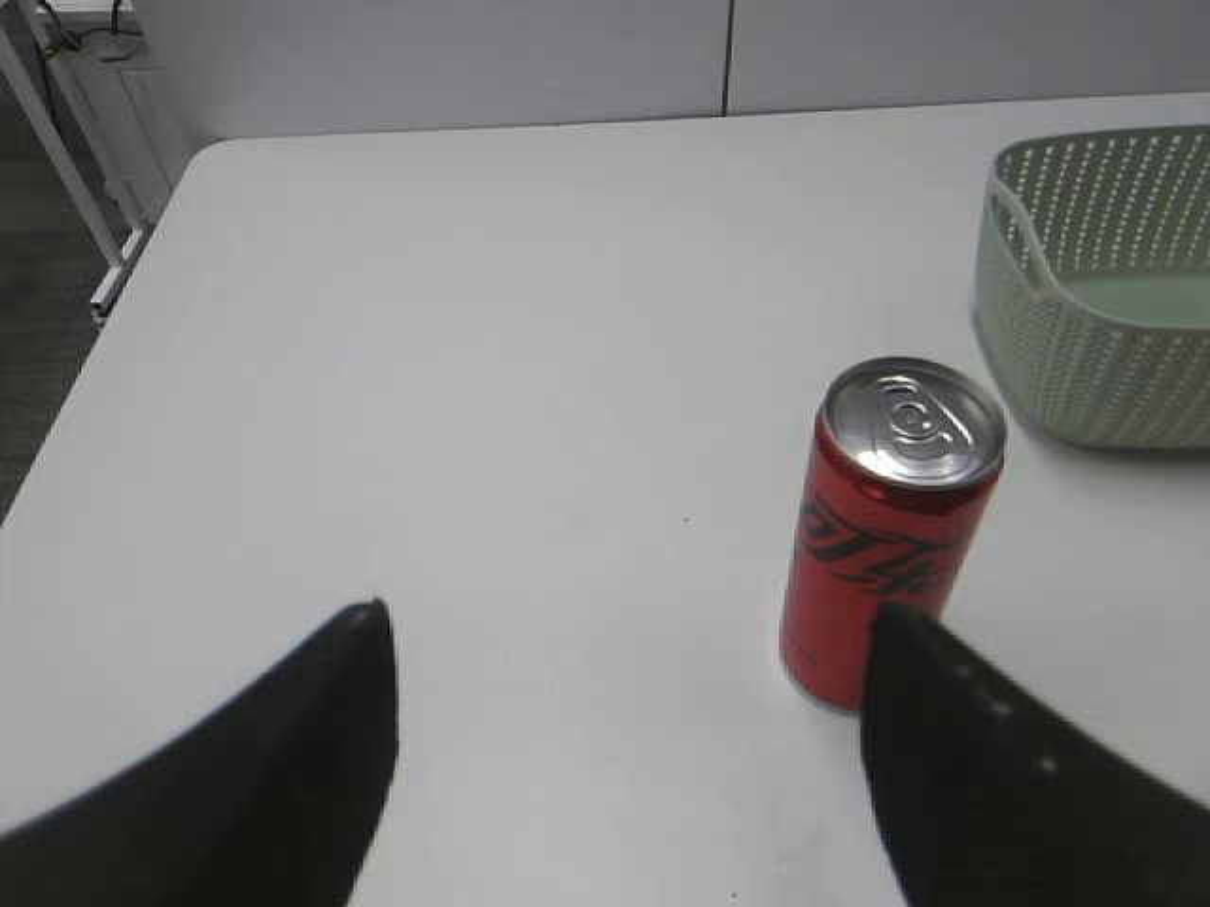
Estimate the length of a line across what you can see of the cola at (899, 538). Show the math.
Actual size ≈ 5.2 cm
Edge pixels: (799, 520), (966, 550)
Size in pixels = √((966 - 799)² + (550 - 520)²) = 170 px
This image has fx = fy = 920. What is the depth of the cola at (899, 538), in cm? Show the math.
Depth = focal length · actual size / size in pixels = 920 · 5.2 / 170 = 28.1 cm
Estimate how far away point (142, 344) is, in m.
0.503
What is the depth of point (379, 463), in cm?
44.9
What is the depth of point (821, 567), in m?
0.308
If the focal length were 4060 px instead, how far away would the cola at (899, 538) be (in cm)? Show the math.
Depth = focal length · actual size / size in pixels = 4060 · 5.2 / 170 = 124.2 cm
